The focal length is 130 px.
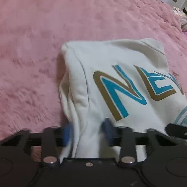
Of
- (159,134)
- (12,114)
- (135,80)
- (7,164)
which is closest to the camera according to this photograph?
(7,164)

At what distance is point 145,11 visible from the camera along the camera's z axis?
77.7cm

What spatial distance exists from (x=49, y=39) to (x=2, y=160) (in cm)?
25.5

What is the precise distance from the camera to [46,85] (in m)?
0.190

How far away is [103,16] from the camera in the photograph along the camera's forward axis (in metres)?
0.441

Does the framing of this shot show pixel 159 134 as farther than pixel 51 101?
No

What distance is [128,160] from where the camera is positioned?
62mm

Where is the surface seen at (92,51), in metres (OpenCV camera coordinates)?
(-0.002, -0.071, 0.217)

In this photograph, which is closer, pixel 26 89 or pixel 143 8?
pixel 26 89

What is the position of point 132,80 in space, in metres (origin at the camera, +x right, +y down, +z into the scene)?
(0.062, -0.021, 0.206)

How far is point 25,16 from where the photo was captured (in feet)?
0.973

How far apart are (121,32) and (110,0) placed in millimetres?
502

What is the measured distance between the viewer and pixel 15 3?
34.6cm

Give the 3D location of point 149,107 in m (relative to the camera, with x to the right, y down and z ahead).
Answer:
(0.082, 0.021, 0.186)

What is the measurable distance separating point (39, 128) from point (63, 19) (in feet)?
1.036

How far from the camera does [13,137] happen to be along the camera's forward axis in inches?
3.17

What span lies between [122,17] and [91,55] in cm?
39.9

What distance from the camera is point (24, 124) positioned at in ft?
0.477

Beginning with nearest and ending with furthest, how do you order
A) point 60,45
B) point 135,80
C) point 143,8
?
point 135,80 → point 60,45 → point 143,8

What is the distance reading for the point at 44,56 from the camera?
22.2 cm

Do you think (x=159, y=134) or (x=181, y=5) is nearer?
(x=159, y=134)

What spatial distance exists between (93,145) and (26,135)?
0.076 meters

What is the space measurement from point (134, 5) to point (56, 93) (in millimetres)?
1003
